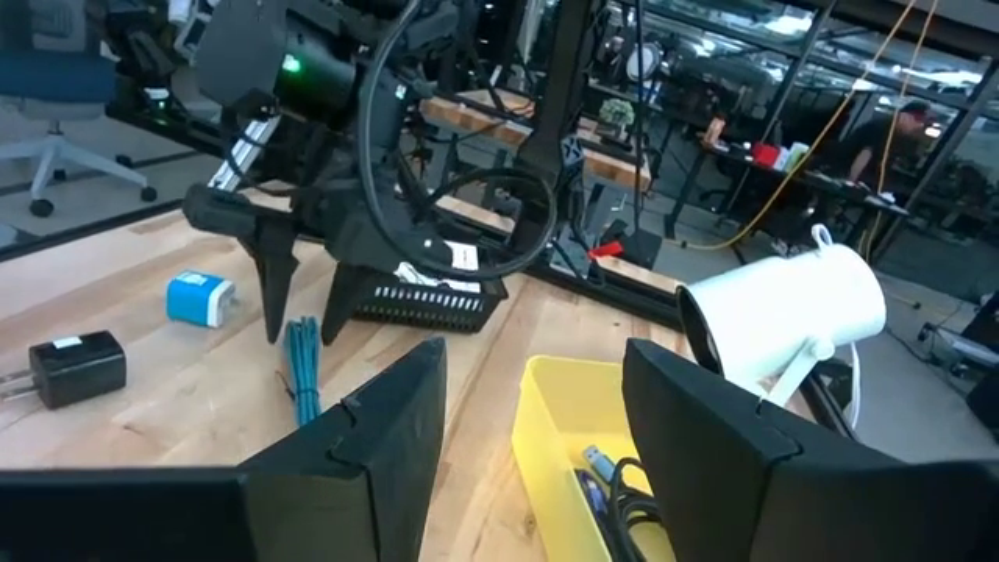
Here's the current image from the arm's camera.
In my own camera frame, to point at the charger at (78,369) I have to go down.
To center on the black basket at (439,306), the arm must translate left.
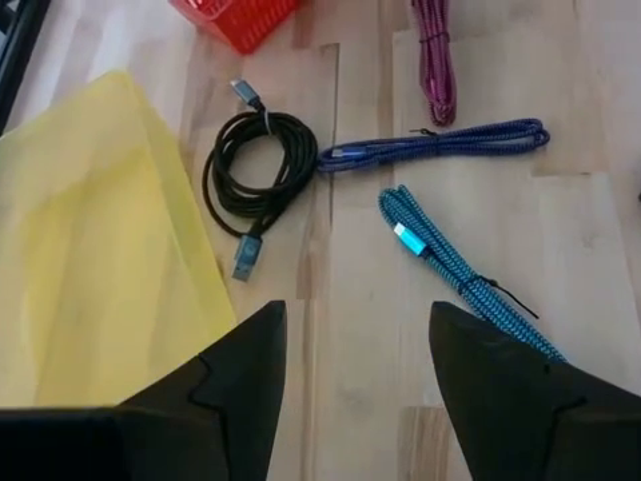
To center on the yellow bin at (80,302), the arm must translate left.
